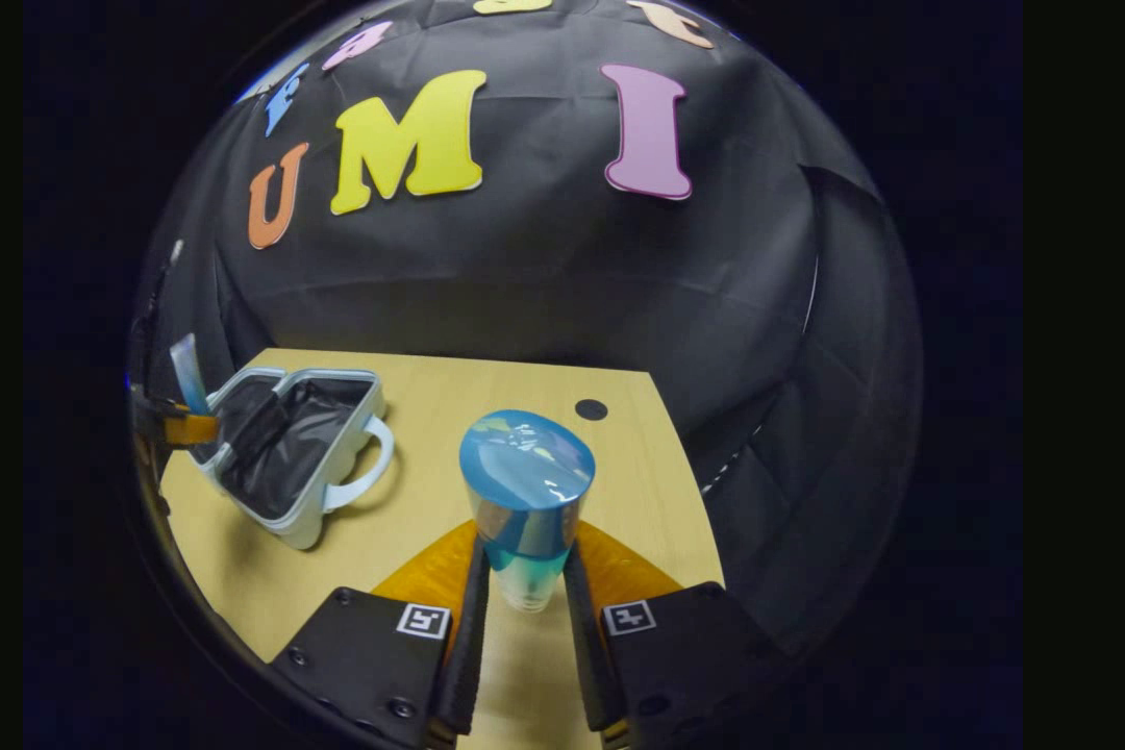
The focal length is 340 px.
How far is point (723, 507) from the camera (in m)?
0.906
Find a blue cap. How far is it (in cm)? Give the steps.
Location: (525, 459)
Endpoints: (460, 462), (581, 502)
Size in pixels = √((581 - 460)² + (502 - 462)²) = 127 px
Physical size ≈ 3.3 cm
Depth = focal length × physical size / size in pixels = 340 × 3.3 / 127 = 8.8 cm
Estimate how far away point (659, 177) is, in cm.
44.8
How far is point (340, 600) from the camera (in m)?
0.066
